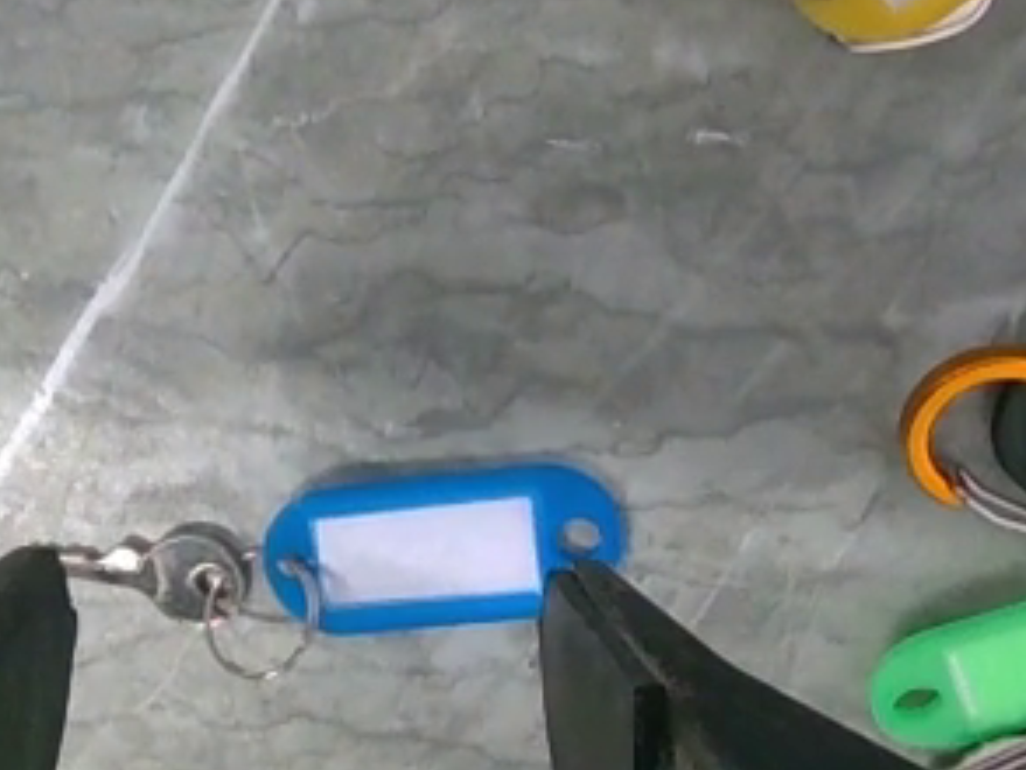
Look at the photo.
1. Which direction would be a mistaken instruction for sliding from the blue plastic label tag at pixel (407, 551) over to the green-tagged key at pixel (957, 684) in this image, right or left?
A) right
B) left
B
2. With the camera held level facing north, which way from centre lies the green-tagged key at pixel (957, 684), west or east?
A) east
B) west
A
